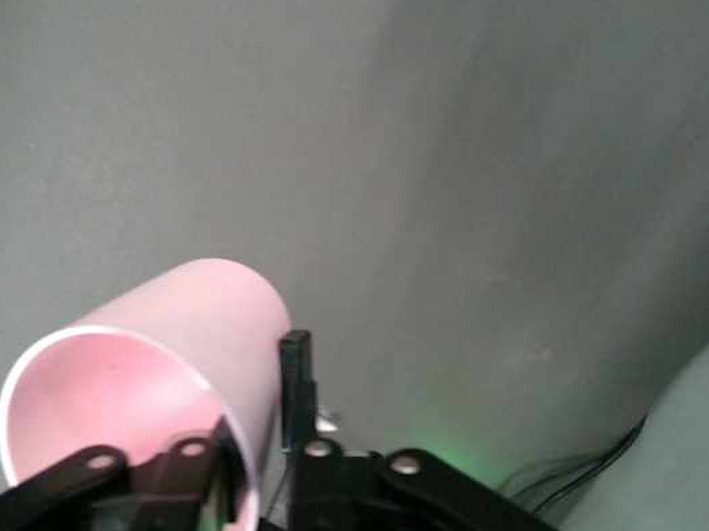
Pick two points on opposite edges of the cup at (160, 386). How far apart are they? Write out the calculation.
Physical size: about 6.6 cm
Opposite edges: (33, 345), (274, 423)
Size in pixels = sqrt((274 - 33)^2 + (423 - 345)^2) = 253 px
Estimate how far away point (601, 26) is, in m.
0.531
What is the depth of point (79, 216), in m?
0.565
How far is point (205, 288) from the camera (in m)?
0.154
